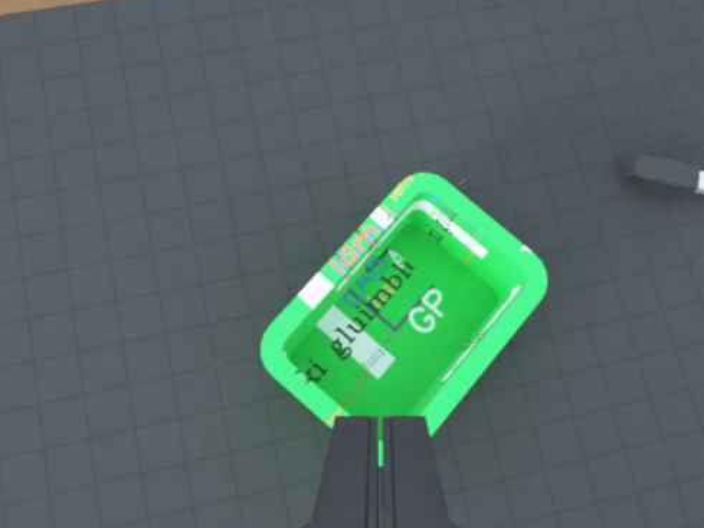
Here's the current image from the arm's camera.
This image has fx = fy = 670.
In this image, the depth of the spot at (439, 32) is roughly 306 millimeters.
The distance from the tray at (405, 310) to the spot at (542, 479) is 87 millimeters.
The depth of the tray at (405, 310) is 273 millimeters.
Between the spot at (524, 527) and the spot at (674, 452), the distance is 69 millimeters.
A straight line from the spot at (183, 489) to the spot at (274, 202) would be 120 millimeters long.
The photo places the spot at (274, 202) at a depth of 285 millimeters.
